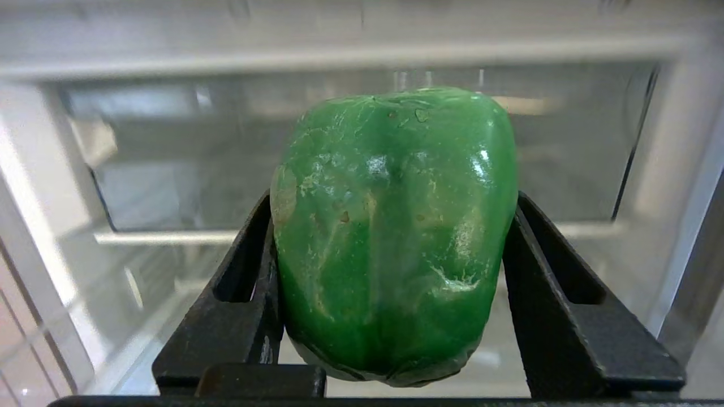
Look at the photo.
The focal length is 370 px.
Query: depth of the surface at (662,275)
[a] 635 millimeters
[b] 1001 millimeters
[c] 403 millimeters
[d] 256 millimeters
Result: d
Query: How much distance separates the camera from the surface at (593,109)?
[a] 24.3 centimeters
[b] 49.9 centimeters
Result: a
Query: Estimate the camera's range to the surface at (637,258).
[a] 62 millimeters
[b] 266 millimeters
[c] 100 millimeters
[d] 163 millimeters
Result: b
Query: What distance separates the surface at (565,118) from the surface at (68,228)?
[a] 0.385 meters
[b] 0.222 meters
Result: a
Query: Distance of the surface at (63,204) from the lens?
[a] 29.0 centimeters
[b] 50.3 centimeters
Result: a
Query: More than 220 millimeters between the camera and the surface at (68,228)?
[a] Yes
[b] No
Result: a
